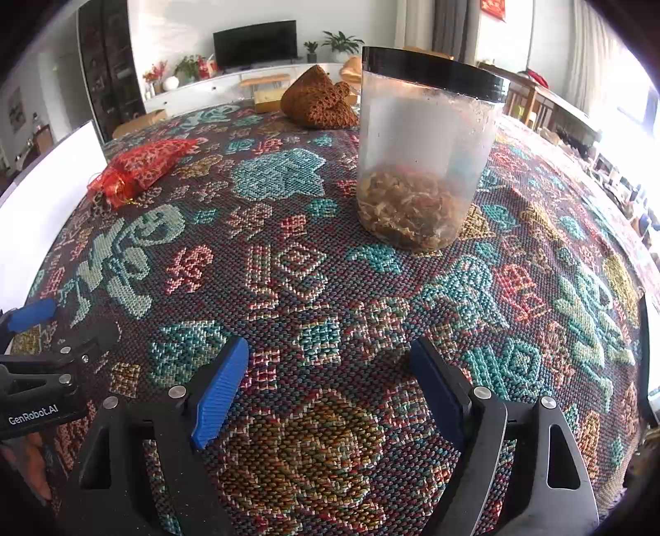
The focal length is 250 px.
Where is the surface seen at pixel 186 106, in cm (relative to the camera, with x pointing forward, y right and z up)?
(204.6, -153.7, 183.9)

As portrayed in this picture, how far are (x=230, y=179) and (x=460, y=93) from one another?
20.9 cm

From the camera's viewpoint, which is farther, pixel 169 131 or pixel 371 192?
pixel 169 131

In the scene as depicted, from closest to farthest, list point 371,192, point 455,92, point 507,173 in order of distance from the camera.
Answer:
point 455,92, point 371,192, point 507,173

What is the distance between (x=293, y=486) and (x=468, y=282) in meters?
0.149

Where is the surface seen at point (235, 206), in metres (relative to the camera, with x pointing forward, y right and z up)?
(0.195, -0.075, 0.055)

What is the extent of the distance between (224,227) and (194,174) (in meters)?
0.111

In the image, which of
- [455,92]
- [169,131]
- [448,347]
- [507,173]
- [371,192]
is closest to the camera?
[455,92]

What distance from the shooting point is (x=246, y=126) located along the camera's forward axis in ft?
1.062

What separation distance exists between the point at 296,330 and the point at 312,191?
0.404ft

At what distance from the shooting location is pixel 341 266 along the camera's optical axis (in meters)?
0.154

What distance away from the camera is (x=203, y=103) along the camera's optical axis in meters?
2.066

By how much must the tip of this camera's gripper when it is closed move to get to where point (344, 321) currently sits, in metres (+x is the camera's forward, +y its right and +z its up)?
(0.001, 0.008, 0.012)

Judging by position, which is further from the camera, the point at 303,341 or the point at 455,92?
the point at 303,341

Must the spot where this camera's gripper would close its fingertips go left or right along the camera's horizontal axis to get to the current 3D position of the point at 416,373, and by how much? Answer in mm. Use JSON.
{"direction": "right", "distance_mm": 39}

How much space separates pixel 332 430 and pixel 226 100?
116.46 inches

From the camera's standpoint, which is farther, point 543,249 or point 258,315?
point 543,249

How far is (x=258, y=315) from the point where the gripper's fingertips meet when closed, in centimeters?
4.1

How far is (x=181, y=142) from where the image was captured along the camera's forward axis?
243 mm

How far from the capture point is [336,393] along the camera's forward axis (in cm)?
10.7

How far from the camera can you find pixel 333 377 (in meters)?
0.112

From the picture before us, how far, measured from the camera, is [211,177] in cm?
22.6

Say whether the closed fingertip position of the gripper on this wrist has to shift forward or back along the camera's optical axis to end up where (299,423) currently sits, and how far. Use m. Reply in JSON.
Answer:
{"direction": "back", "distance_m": 0.031}

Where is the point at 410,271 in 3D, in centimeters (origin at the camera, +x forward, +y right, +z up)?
(15.3, 5.2, 0.2)

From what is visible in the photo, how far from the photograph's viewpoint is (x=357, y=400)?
0.105m

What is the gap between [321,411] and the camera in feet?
0.334

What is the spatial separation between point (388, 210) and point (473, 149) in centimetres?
6.4
